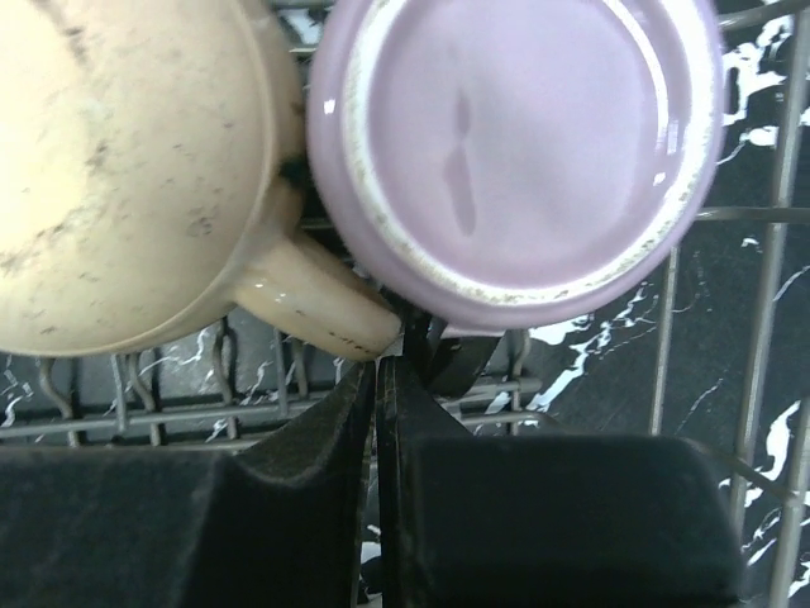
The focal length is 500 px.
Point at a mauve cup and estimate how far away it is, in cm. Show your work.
Location: (513, 152)
Edges: (313, 165), (715, 165)
Span in the image = 715 - 313 = 402 px
Physical span ≈ 8.0 cm
Depth = focal length × physical span / span in the image = 500 × 8.0 / 402 = 10.0 cm
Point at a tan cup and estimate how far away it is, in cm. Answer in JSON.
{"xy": [153, 120], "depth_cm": 8.1}
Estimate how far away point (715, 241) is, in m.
0.211
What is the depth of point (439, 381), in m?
0.132
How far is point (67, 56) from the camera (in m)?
0.075
